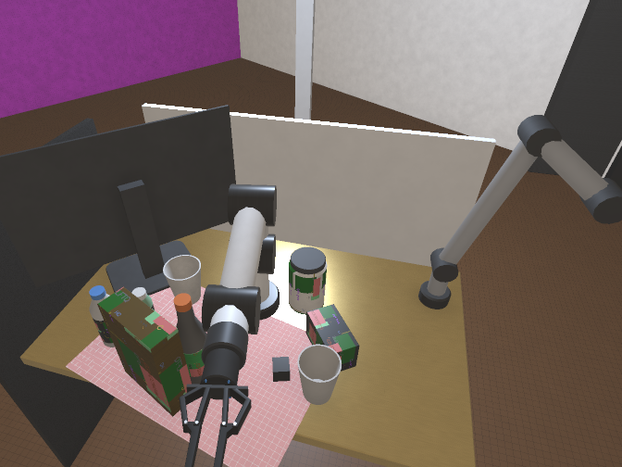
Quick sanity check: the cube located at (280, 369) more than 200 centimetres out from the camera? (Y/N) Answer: N.
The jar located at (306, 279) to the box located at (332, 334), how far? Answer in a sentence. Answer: That's roughly 13.0 centimetres.
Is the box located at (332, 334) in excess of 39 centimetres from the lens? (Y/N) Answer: Y.
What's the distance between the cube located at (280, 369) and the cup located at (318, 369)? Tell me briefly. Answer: 7.7 centimetres or so.
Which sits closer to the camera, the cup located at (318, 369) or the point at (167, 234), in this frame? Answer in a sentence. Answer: It looks like the cup located at (318, 369) is nearer.
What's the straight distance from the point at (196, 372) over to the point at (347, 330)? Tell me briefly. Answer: roughly 31.7 centimetres
